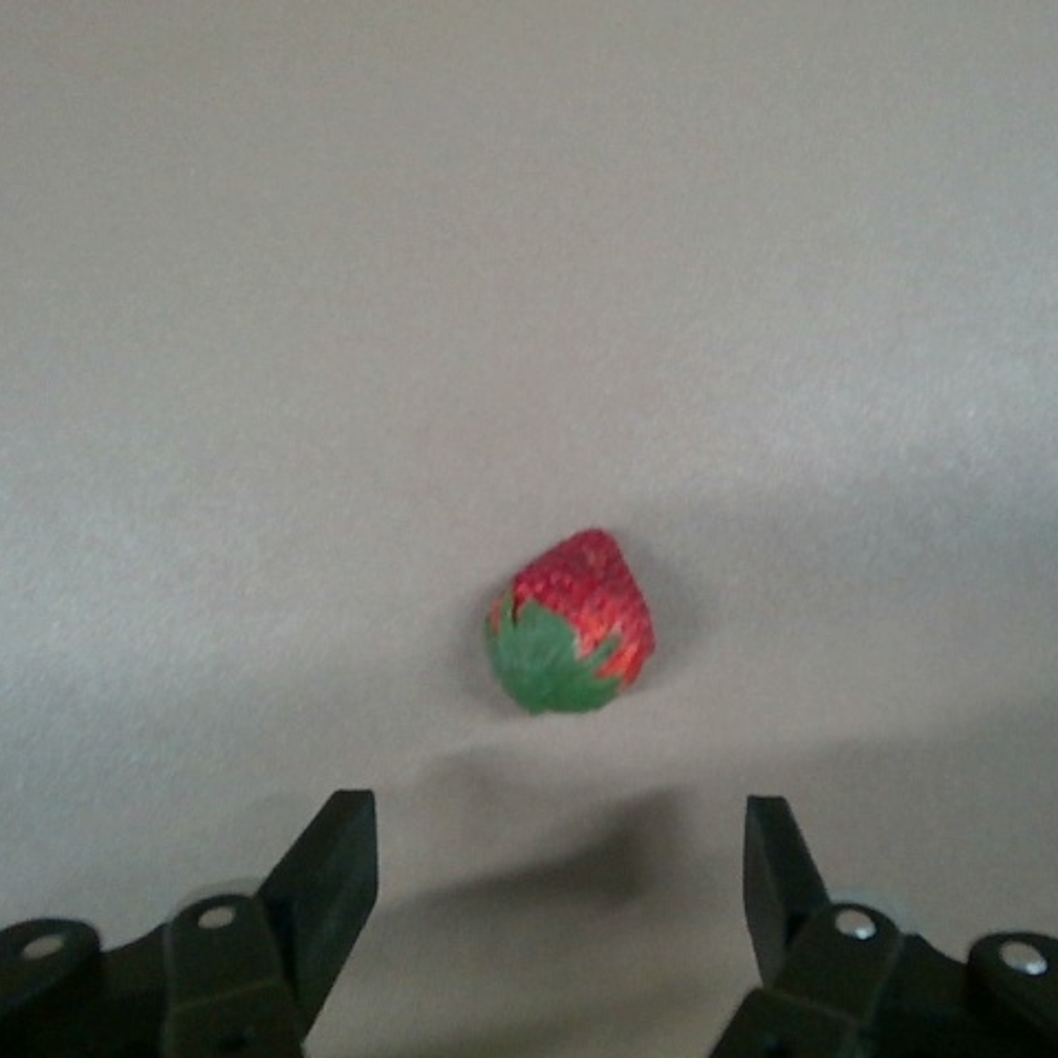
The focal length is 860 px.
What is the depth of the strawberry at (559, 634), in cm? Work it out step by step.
True size ≈ 3.1 cm
Edges: (495, 667), (641, 594)
Size in the image = √((641 − 495)² + (667 − 594)²) = 163 px
Distance from the camera = focal length × true size ÷ size in the image = 860 × 3.1 ÷ 163 = 16.4 cm
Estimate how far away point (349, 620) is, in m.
0.177
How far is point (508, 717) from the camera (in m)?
0.179
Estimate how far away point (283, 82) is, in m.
0.181
